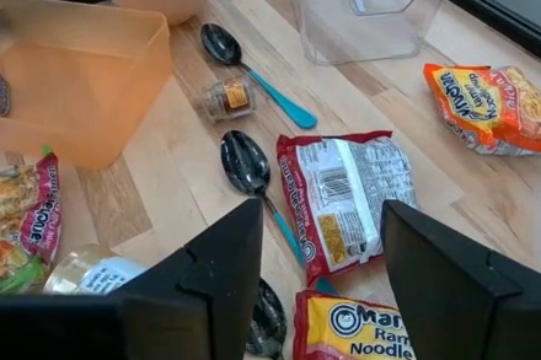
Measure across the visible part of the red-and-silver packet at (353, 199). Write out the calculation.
Actual size ≈ 11.1 cm
Edge pixels: (337, 136), (369, 260)
Apparent size = √((369 - 337)² + (260 - 136)²) = 128 px
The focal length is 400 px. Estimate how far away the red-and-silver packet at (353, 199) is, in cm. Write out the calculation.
Distance = focal length · actual size / apparent size = 400 · 11.1 / 128 = 34.7 cm
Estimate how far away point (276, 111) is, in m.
0.446
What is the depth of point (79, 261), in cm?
27.9
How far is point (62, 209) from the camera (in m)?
0.370
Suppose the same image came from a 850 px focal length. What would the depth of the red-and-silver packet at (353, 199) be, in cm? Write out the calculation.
Distance = focal length · actual size / apparent size = 850 · 11.1 / 128 = 73.7 cm
